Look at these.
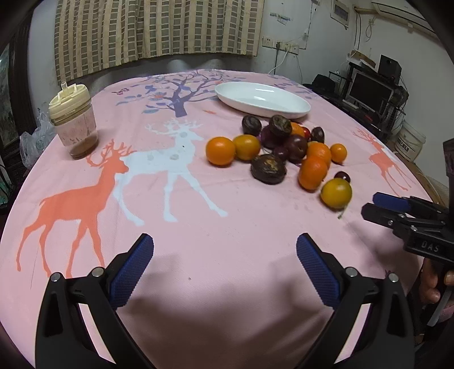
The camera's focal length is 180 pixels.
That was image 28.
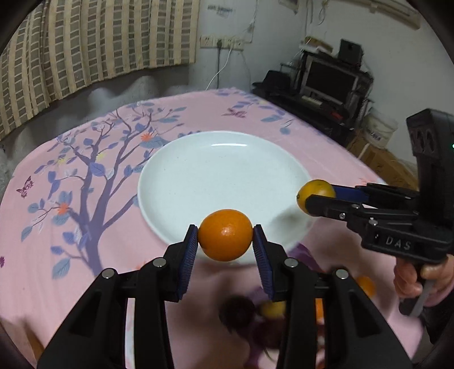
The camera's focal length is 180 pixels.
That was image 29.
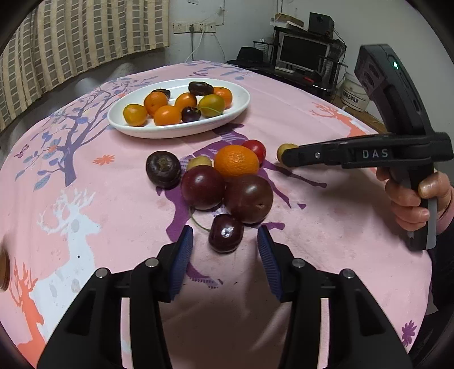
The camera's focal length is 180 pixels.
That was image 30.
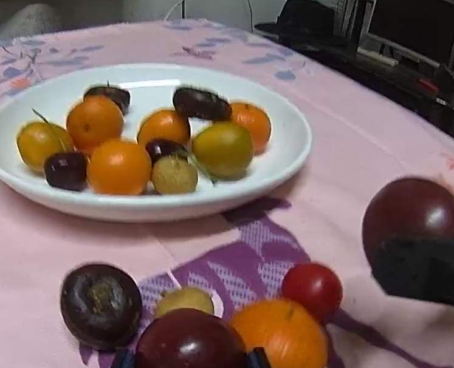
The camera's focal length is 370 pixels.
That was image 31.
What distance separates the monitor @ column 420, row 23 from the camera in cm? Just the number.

123.9

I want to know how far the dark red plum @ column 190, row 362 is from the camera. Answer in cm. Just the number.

10.2

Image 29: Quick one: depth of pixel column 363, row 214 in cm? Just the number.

9.7

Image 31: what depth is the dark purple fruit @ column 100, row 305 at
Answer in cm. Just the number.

14.3

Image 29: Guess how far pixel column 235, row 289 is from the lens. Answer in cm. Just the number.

16.5

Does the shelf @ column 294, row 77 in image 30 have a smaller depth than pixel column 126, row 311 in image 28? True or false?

false

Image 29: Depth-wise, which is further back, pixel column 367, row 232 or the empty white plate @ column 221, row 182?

empty white plate @ column 221, row 182

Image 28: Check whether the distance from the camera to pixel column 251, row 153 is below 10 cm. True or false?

false

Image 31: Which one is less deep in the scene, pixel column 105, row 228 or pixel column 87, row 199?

pixel column 87, row 199

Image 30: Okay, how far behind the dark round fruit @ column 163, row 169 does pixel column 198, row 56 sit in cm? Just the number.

83.4

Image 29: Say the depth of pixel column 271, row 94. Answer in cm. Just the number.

111.6

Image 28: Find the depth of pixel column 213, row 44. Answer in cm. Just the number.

88.0

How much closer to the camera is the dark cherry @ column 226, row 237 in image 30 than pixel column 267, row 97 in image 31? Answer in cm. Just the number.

23.2

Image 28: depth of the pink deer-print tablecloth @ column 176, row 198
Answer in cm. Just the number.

18.6

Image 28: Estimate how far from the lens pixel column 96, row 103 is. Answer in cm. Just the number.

39.7

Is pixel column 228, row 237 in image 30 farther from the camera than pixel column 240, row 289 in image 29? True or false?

false

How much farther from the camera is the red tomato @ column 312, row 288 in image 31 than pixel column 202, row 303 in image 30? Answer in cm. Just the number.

6.3

